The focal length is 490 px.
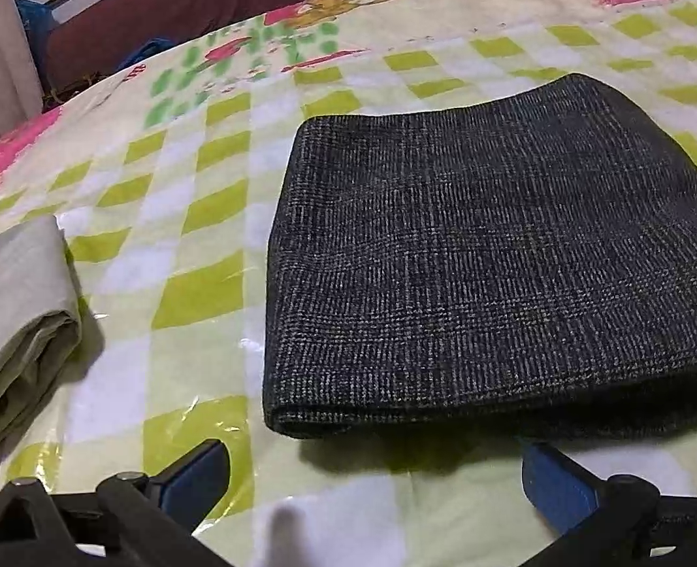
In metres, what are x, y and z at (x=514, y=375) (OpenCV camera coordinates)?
(0.055, 0.030, 0.153)

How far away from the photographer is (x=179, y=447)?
0.667 ft

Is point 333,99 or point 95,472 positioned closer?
point 95,472

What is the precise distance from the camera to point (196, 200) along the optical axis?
1.287ft

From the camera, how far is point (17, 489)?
7.8 cm

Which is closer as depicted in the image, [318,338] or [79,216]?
[318,338]

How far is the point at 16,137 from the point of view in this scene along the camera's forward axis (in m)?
1.026

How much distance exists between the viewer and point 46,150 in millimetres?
742

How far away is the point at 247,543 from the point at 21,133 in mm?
1309

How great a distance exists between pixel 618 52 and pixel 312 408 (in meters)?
0.556

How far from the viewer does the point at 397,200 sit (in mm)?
224

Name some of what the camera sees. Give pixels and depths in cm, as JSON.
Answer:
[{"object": "pants", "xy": [507, 266], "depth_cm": 19.1}]

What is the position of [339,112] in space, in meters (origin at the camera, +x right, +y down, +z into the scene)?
(-0.010, -0.162, 0.440)

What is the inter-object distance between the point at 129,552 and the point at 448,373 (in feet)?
0.383

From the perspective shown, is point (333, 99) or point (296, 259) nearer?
point (296, 259)

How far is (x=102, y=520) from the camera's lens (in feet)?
0.266

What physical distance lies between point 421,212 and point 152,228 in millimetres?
250

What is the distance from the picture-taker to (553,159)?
0.221m
